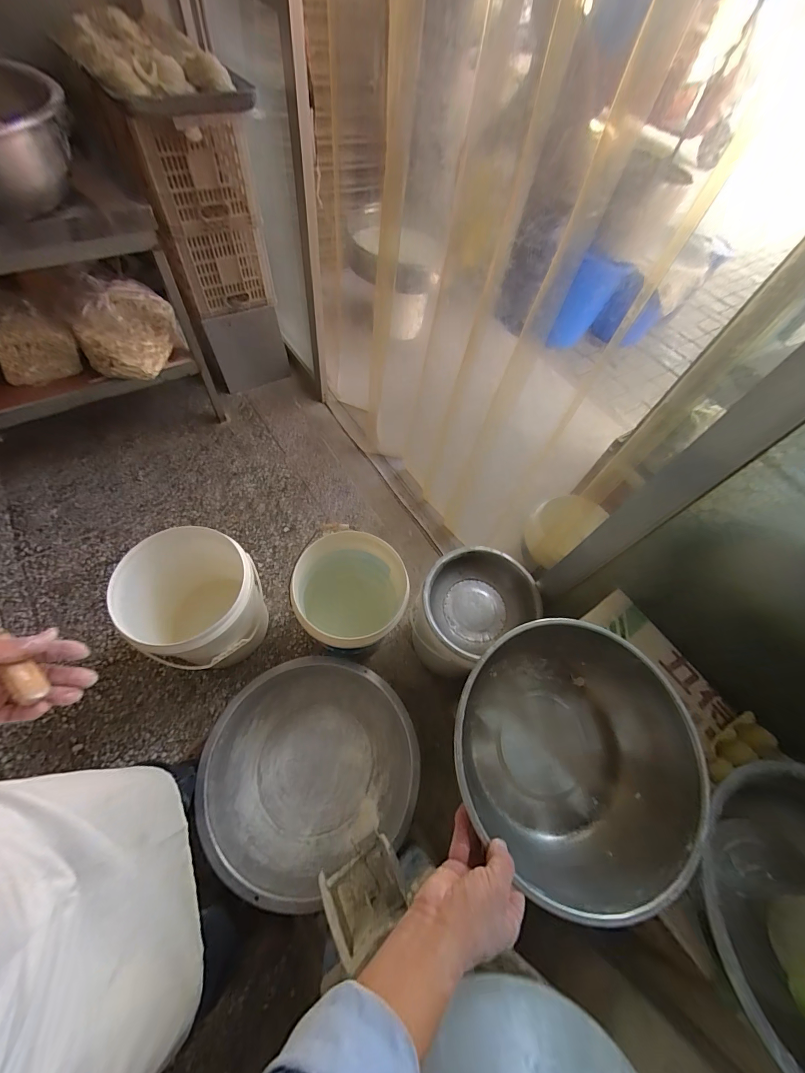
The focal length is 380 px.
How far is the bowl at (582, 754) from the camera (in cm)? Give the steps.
Edge pixels: (580, 619), (580, 924)
Actual size ≈ 37.8 cm
Size in pixels = 924 - 619 = 305 px
Depth = focal length × actual size / size in pixels = 380 × 37.8 / 305 = 47.1 cm
